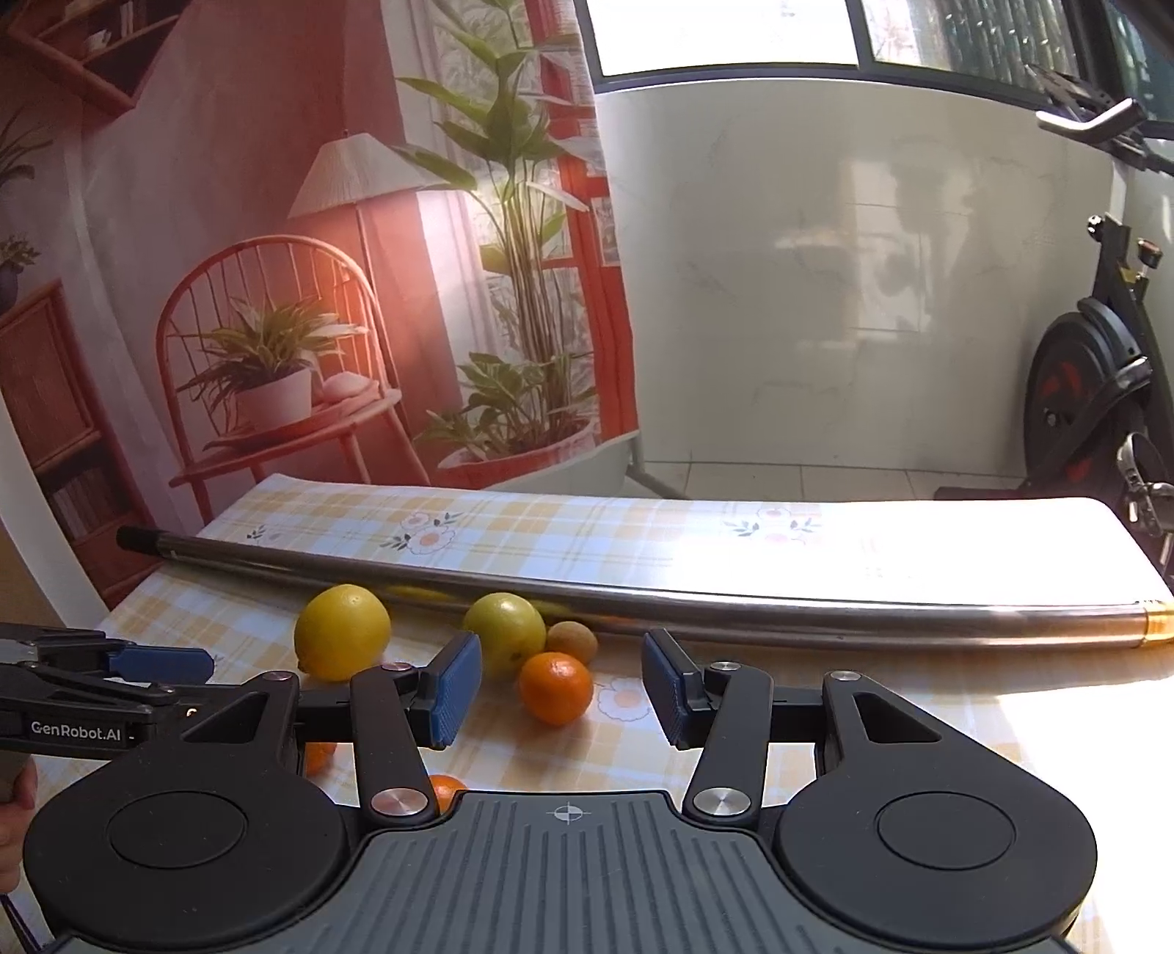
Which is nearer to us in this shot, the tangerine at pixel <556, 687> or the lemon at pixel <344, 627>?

Looks like the tangerine.

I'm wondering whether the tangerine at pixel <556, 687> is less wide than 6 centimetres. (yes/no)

Yes

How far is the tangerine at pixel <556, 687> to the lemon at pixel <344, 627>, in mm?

Estimated: 131 millimetres.

